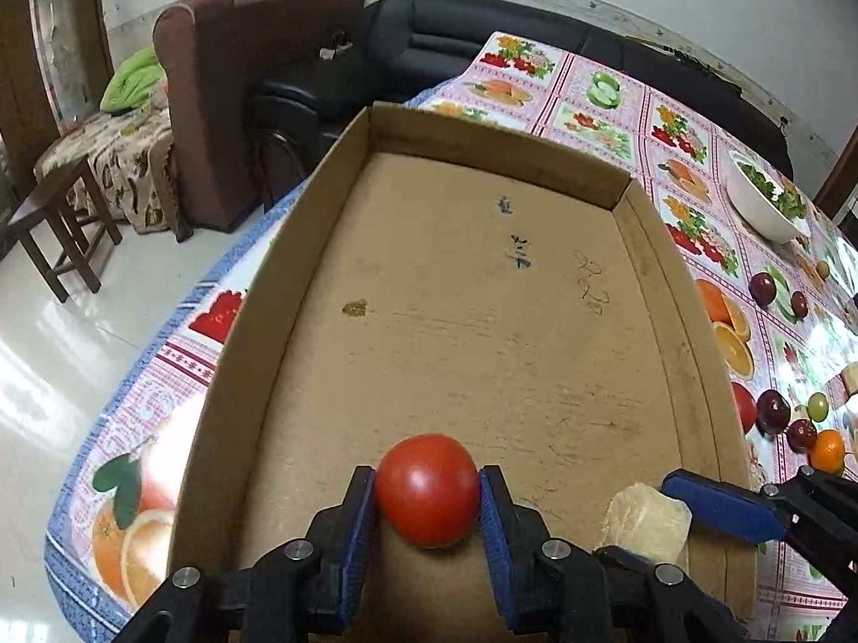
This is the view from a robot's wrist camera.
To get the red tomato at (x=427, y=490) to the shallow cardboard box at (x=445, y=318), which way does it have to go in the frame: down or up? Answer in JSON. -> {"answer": "up"}
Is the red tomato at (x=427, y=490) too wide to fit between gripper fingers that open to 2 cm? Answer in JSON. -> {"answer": true}
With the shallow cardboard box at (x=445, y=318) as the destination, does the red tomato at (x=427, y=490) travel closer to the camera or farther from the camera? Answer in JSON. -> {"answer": "farther"}
